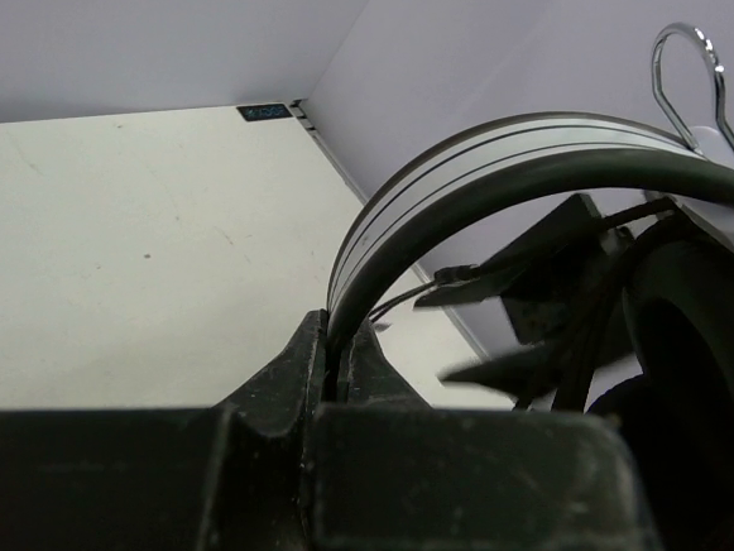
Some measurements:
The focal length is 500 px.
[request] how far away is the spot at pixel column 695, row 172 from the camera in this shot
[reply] 10.1 centimeters
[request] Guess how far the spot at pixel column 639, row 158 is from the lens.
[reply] 10.0 centimeters
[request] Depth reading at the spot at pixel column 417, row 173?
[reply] 12.0 centimeters
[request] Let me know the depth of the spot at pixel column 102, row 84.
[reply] 60.5 centimeters
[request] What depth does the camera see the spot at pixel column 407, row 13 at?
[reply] 76.8 centimeters
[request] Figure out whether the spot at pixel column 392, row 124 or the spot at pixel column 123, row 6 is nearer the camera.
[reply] the spot at pixel column 123, row 6
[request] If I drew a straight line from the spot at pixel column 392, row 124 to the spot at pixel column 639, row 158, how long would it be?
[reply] 78.3 centimeters
